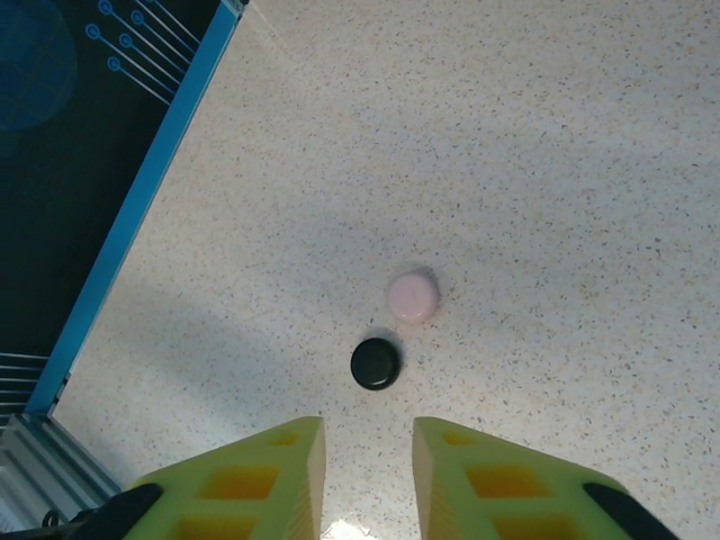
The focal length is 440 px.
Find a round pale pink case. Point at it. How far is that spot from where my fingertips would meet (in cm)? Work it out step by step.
Where the fingertips would meet: pixel (368, 438), depth ≈ 9.3 cm
Round pale pink case: pixel (413, 296), depth ≈ 40.9 cm
Ahead = object depth - fingertip depth = 40.9 - 9.3 = 31.6 cm
Right of the fingertips ≈ 4.7 cm
Down from the fingertips ≈ -1.4 cm
Total distance = sqrt(ahead^2 + right^2 + down^2) = sqrt(31.6^2 + 4.7^2 + (-1.4)^2) = 32.0 cm
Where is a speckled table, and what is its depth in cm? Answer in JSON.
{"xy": [563, 169], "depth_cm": 40.0}
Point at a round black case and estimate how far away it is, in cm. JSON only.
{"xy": [375, 363], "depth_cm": 40.8}
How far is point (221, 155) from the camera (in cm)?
59.6
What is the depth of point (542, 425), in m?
0.354
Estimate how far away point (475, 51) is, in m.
0.471
